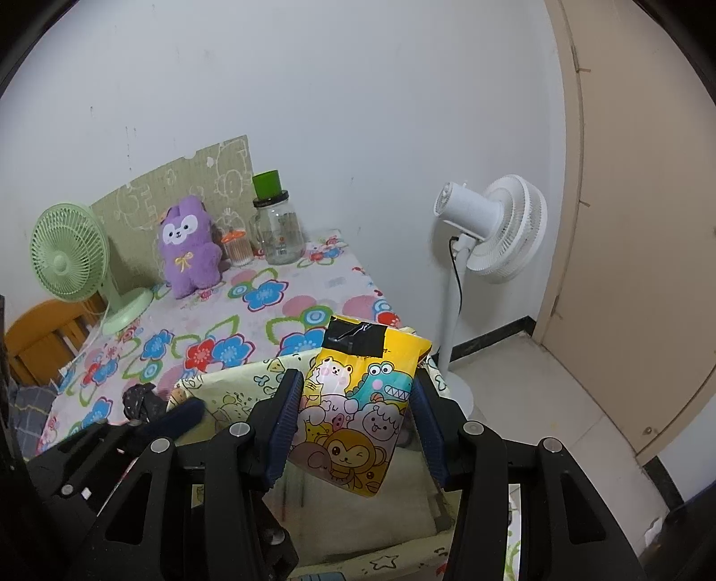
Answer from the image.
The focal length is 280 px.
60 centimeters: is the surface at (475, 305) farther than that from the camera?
yes
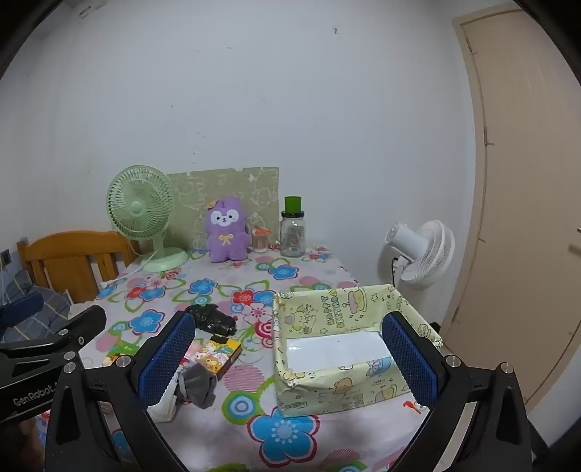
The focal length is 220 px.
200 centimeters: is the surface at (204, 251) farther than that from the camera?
no
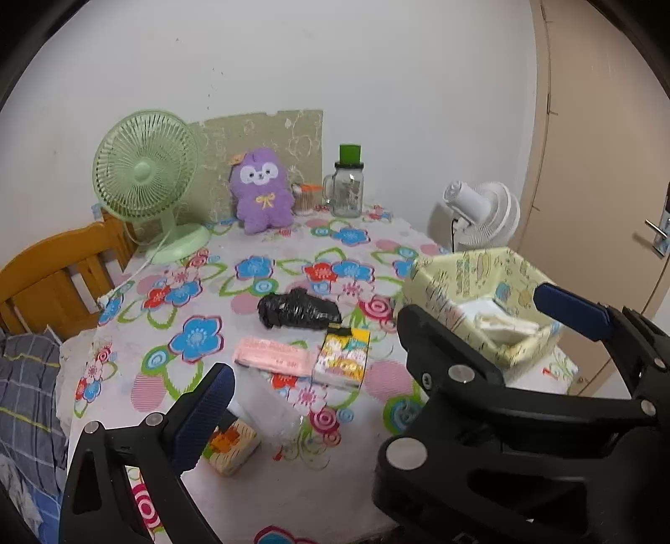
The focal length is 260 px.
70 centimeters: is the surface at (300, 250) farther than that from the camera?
no
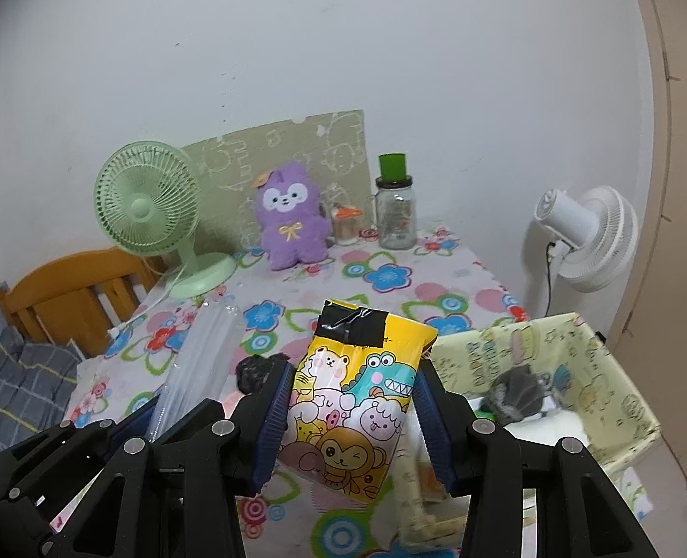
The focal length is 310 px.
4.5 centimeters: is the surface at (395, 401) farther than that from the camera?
yes
